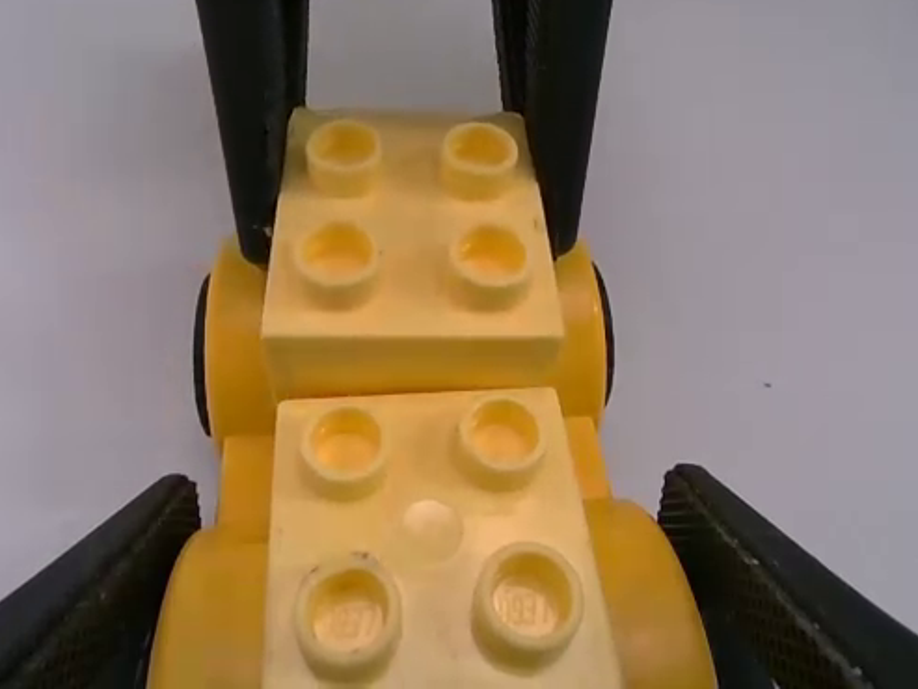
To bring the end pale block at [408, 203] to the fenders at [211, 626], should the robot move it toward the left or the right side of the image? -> left
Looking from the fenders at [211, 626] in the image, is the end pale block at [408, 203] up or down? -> up
